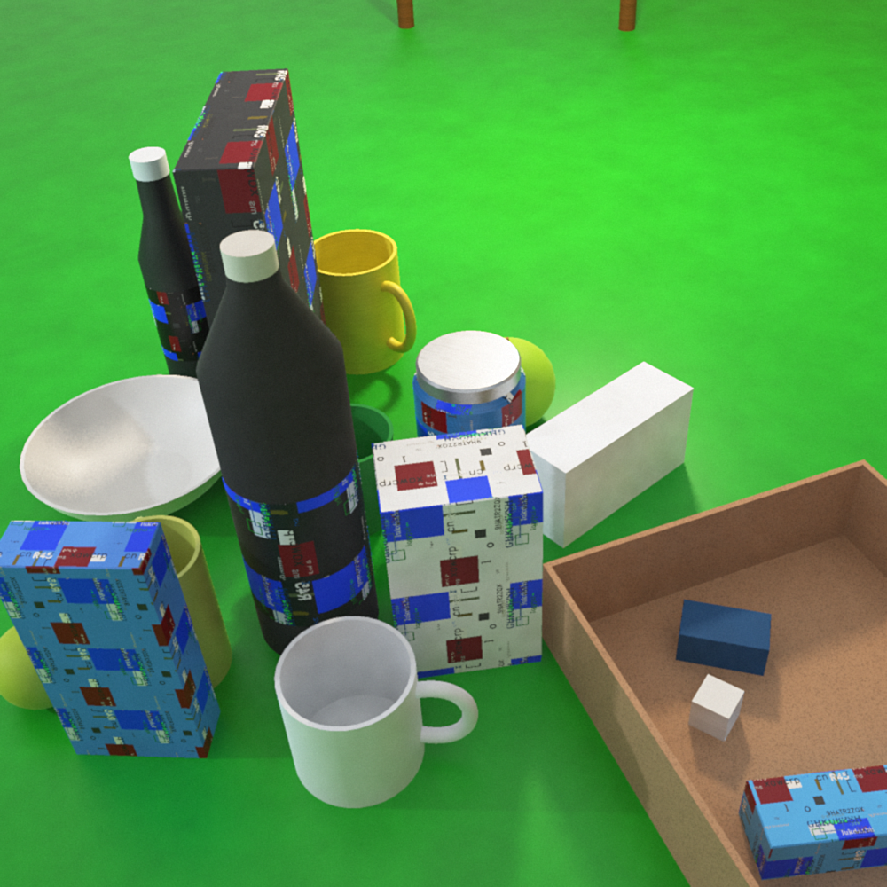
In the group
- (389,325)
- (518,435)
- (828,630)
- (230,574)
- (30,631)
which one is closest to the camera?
(30,631)

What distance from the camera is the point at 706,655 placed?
701mm

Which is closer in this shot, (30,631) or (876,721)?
(30,631)

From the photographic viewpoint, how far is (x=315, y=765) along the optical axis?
2.037 feet

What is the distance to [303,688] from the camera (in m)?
0.668

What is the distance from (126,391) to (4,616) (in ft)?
0.774

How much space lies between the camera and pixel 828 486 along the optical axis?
2.465 feet

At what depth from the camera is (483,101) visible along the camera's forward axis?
151.3cm

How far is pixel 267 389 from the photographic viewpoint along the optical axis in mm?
581

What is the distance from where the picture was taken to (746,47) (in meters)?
1.628

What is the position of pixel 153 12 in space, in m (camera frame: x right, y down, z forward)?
(-0.546, -0.809, 1.930)

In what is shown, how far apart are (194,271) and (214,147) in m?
0.224

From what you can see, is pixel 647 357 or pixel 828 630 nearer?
pixel 828 630

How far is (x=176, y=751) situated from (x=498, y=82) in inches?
47.27

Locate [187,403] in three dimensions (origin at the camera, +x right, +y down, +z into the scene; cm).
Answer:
(-23.1, -3.6, 92.8)

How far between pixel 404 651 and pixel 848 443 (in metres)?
0.463

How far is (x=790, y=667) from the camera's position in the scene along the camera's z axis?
2.307 ft
